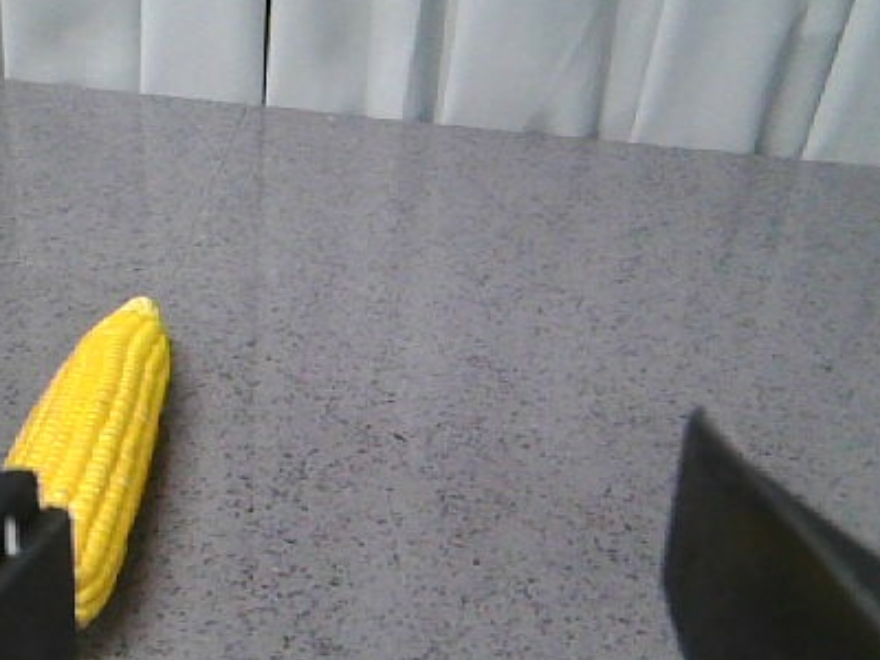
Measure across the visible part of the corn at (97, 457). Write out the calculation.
Physical size ≈ 4.8 cm
Opposite edges: (17, 435), (147, 471)
Size in pixels = √((147 - 17)² + (471 - 435)²) = 135 px
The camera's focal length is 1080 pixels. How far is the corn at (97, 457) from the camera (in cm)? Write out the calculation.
Depth = focal length · physical size / size in pixels = 1080 · 4.8 / 135 = 38.4 cm
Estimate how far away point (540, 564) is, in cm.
41.4
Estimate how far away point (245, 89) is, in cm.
79.1
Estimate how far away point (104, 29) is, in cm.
78.4
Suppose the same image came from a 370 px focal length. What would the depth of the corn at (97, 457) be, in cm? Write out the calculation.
Depth = focal length · physical size / size in pixels = 370 · 4.8 / 135 = 13.2 cm
